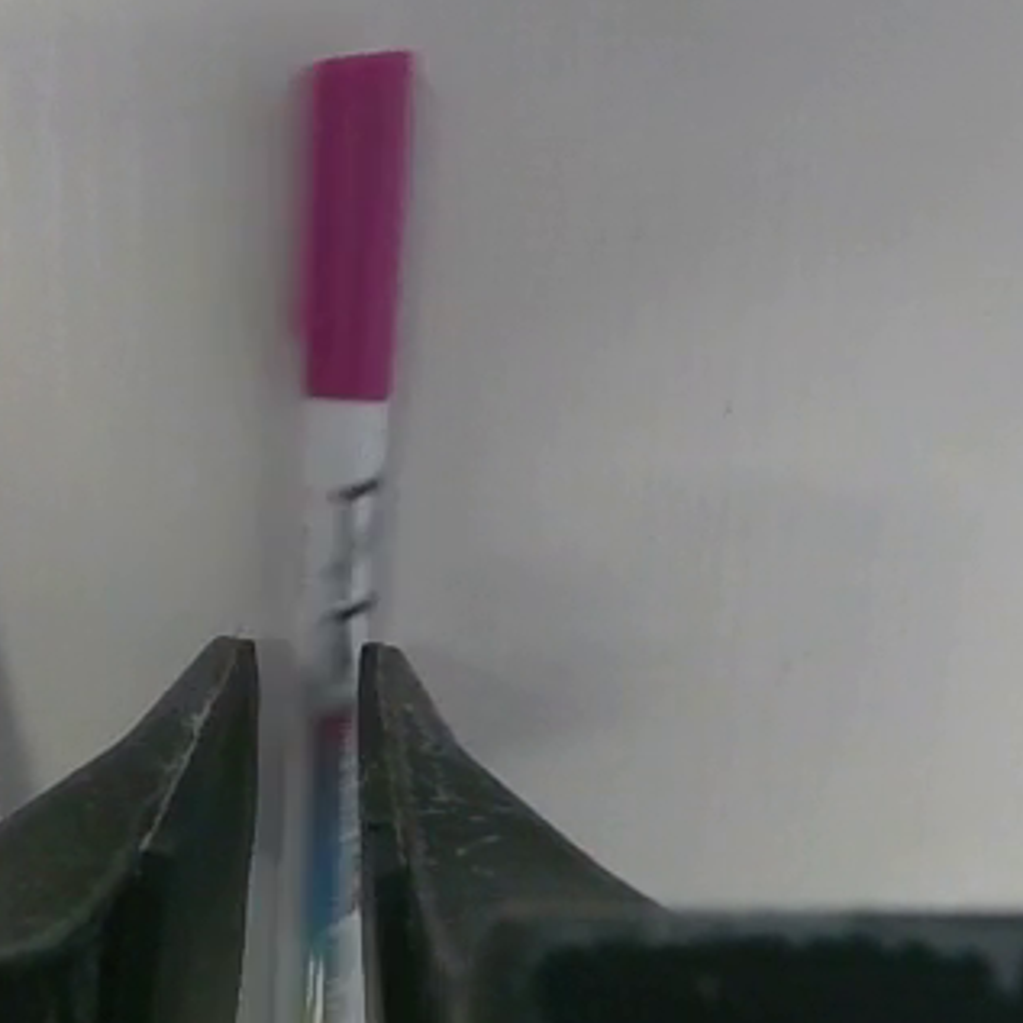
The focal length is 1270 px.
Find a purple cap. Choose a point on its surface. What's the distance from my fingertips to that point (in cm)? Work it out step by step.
Where the fingertips would meet: pixel (371, 678), depth ≈ 14.9 cm
Purple cap: pixel (353, 91), depth ≈ 14.8 cm
Forward = object depth - fingertip depth = 14.8 - 14.9 = -0.1 cm
Right of the fingertips ≈ -0.2 cm
Down from the fingertips ≈ -6.9 cm
Total distance = √(forward² + right² + down²) = √((-0.1)² + (-0.2)² + (-6.9)²) = 6.9 cm
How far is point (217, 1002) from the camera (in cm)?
10.9
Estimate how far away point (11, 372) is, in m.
0.148
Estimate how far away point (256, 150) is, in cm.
15.2
